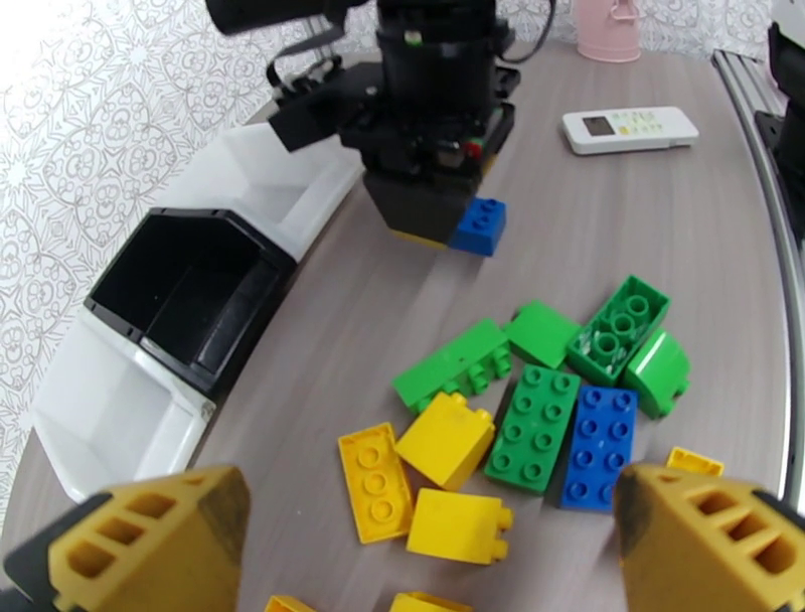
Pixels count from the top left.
Q1. I'm trying to figure out which is farther from the gripper's fingertips, the small yellow lego located at (446, 443) or the yellow brick located at (381, 498). Which is it?
A1. yellow brick

Q2. In this photo, with respect to the blue brick located at (608, 411), does the small yellow lego located at (446, 443) appear left or right?
A2. left

